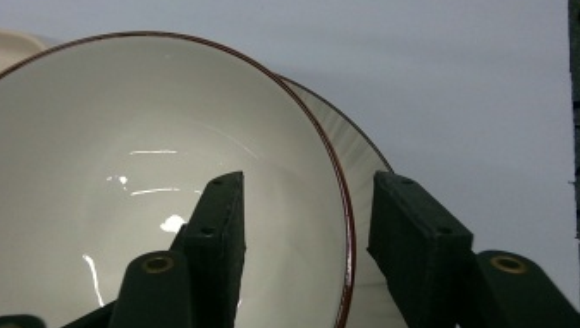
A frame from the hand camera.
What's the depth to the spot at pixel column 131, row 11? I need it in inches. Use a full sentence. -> The distance from the camera to the spot at pixel column 131, row 11 comes out to 8.0 inches.
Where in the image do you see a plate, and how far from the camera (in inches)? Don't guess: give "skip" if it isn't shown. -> column 346, row 139, 5.5 inches
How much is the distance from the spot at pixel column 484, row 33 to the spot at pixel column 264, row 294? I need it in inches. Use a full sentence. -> A straight line from the spot at pixel column 484, row 33 to the spot at pixel column 264, row 294 would be 6.3 inches long.
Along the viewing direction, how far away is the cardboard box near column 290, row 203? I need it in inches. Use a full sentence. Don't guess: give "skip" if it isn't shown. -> skip
